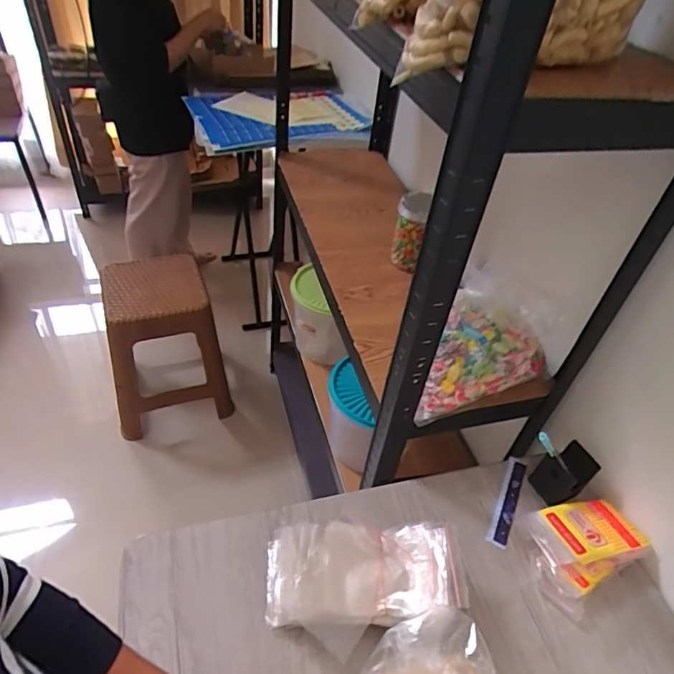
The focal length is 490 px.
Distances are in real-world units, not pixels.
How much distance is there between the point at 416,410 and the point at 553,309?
0.776ft

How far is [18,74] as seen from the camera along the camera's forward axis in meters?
1.628

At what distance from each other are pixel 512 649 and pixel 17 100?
214.1cm

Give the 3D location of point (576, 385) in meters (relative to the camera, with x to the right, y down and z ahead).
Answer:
(0.370, 0.075, 0.763)

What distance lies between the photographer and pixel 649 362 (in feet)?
2.156

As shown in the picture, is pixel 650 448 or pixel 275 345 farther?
pixel 275 345

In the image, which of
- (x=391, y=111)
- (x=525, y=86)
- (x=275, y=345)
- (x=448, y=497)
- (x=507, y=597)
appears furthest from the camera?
(x=275, y=345)

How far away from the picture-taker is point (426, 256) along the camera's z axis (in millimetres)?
535

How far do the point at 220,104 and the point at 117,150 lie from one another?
921mm

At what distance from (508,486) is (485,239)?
373 millimetres

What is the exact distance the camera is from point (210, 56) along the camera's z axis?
141.8cm

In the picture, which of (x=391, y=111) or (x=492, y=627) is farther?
(x=391, y=111)

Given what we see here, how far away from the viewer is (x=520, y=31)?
1.238ft

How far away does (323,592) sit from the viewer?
1.864ft

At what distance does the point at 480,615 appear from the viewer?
2.052ft

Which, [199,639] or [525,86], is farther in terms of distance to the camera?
[199,639]

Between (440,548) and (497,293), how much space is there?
355 mm

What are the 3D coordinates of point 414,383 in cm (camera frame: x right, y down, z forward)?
(10.3, 6.2, 65.6)

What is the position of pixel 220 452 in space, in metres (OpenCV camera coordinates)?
(-0.377, 0.374, 1.599)

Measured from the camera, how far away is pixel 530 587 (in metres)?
0.655

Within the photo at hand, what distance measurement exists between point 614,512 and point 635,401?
6.72 inches

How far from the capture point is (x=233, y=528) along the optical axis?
2.194 feet

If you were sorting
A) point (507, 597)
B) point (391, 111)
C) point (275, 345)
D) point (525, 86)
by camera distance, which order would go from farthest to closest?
point (275, 345)
point (391, 111)
point (507, 597)
point (525, 86)
